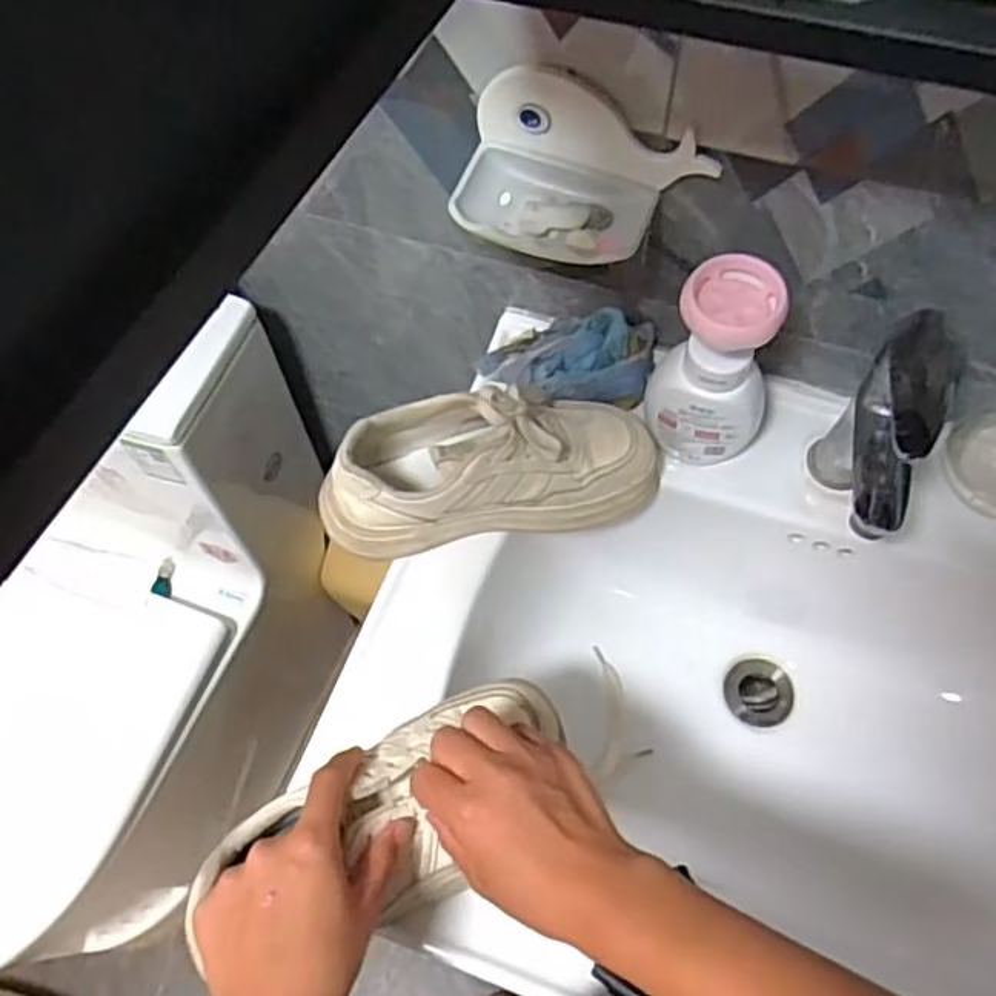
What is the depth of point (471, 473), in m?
0.567
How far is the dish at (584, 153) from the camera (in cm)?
55.5
